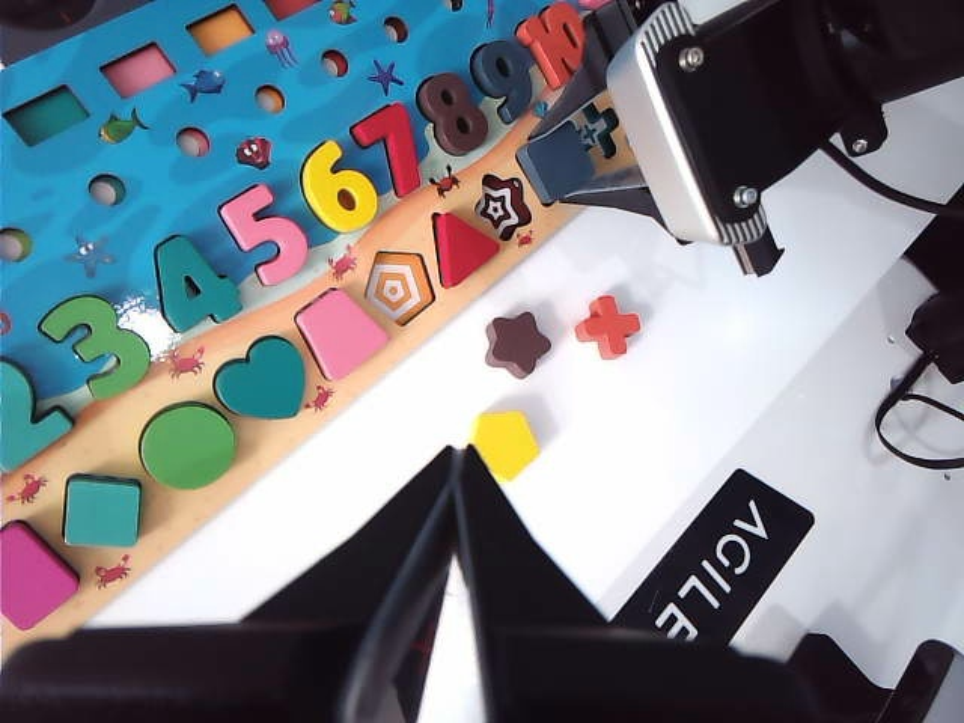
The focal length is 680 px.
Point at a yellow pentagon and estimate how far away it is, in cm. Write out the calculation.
Location: (505, 440)
Opposite edges: (485, 412), (525, 467)
Size in pixels = sqrt((525 - 485)^2 + (467 - 412)^2) = 68 px
Real size: about 3.0 cm
Distance = focal length * real size / size in pixels = 680 * 3.0 / 68 = 30.0 cm
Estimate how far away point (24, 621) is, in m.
0.22
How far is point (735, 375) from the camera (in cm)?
38.4
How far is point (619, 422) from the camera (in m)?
0.35
